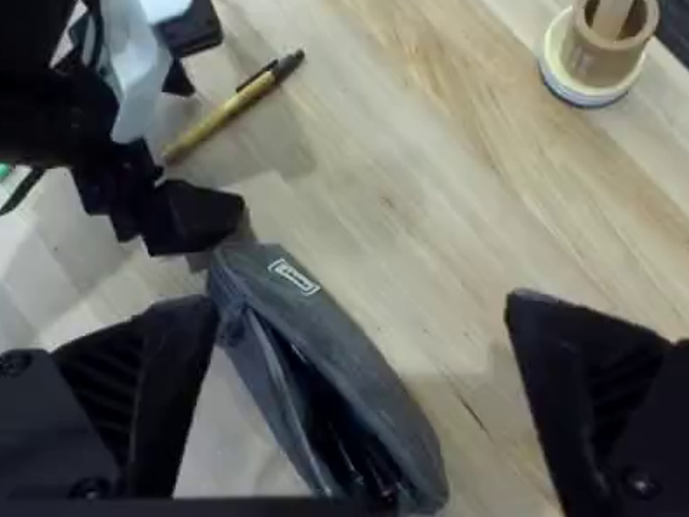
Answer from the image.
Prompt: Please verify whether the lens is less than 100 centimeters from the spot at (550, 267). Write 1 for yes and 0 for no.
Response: 1

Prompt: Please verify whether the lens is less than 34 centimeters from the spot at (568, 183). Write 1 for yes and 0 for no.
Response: 0

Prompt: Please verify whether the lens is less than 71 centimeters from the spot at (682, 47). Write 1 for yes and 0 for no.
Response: 0

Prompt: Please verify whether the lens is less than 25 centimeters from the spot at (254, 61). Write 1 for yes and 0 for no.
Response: 0

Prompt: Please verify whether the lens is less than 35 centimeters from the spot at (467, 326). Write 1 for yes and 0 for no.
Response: 0

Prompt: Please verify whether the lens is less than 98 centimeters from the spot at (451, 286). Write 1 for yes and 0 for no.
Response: 1

